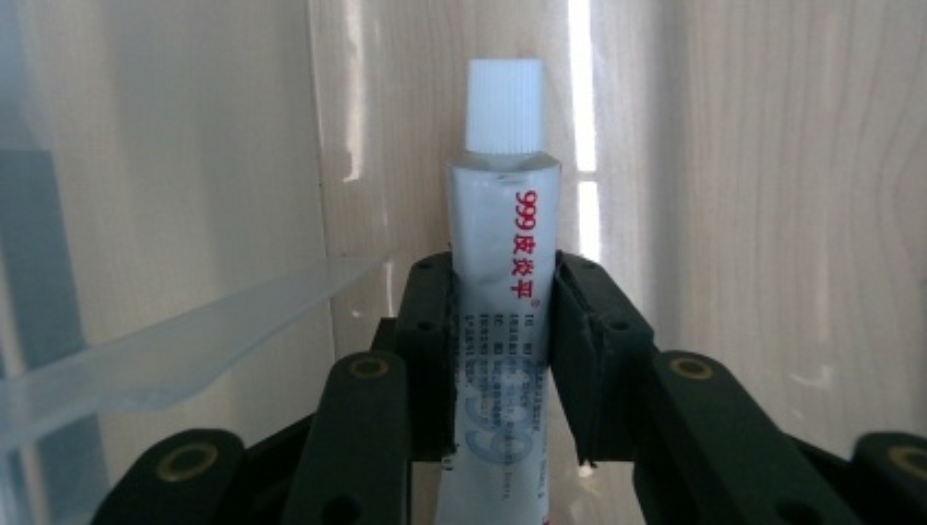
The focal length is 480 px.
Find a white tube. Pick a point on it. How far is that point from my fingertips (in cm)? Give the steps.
Where the fingertips would meet: pixel (500, 289), depth ≈ 11.2 cm
White tube: pixel (503, 176), depth ≈ 8.5 cm
Ahead = object depth - fingertip depth = 8.5 - 11.2 = -2.7 cm
Right of the fingertips ≈ -0.1 cm
Down from the fingertips ≈ -2.2 cm
Straight-line distance = sqrt(ahead^2 + right^2 + down^2) = sqrt((-2.7)^2 + (-0.1)^2 + (-2.2)^2) = 3.5 cm
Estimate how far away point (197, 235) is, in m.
0.13
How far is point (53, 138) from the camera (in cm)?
12.8
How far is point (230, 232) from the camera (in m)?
0.13
